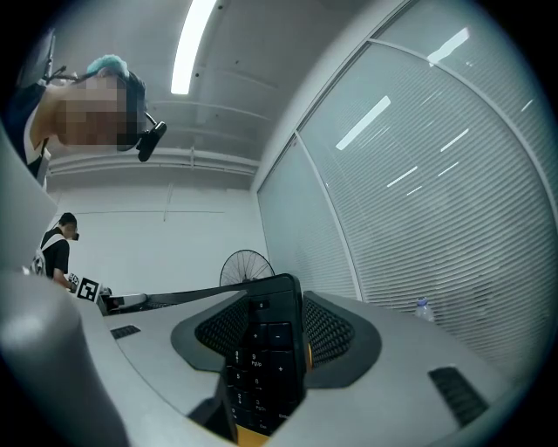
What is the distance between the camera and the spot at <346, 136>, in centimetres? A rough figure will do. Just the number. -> 73
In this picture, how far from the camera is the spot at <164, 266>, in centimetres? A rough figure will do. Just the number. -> 118
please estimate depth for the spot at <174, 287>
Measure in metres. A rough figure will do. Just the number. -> 1.15
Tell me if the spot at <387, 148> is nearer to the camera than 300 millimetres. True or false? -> False
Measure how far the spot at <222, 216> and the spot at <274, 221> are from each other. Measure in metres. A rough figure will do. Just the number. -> 0.78
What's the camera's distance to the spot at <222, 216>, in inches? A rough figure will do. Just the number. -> 70
